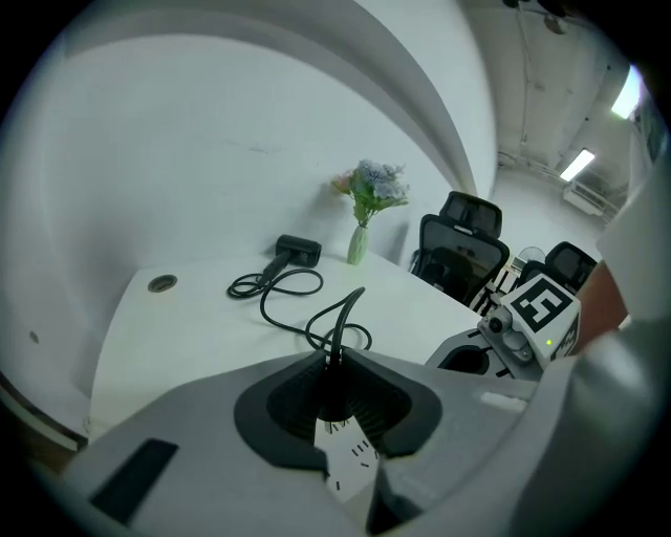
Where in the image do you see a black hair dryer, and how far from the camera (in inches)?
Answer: (299, 249), 16.4 inches
